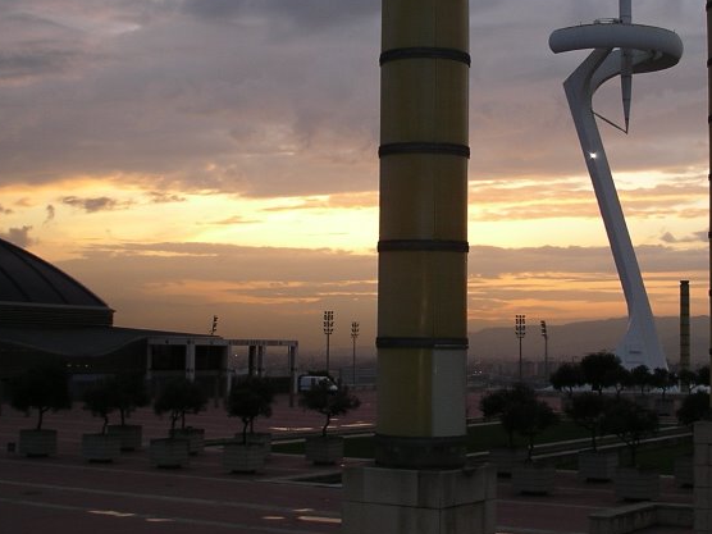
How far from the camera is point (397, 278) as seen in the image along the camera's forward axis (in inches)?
433

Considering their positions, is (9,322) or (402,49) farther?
(9,322)

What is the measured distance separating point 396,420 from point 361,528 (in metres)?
1.01

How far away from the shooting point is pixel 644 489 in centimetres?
2770

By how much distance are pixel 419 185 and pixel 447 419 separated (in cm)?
219

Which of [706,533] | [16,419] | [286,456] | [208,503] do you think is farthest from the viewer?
[16,419]

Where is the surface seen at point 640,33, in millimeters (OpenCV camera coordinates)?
(19215, -15694, 76937)

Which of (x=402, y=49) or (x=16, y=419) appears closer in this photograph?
(x=402, y=49)

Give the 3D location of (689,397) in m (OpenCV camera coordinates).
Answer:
(9.46, 3.70, 32.90)

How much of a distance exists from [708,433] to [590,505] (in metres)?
9.57

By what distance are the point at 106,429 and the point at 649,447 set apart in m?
19.6

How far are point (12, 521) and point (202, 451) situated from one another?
51.9 feet

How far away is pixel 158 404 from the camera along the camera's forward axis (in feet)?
127

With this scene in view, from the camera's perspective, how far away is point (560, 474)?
34.0 meters

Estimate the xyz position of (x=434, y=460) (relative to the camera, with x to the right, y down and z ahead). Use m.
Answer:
(0.72, 1.76, 10.73)

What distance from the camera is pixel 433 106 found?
1095 centimetres

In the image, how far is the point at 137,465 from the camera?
35880 millimetres

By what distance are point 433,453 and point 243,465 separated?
75.6ft

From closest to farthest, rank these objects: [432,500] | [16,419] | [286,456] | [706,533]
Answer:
[432,500], [706,533], [286,456], [16,419]

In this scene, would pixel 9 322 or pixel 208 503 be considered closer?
pixel 208 503

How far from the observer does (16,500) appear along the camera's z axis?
27220mm

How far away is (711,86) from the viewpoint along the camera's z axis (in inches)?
754

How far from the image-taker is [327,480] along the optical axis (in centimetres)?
3202
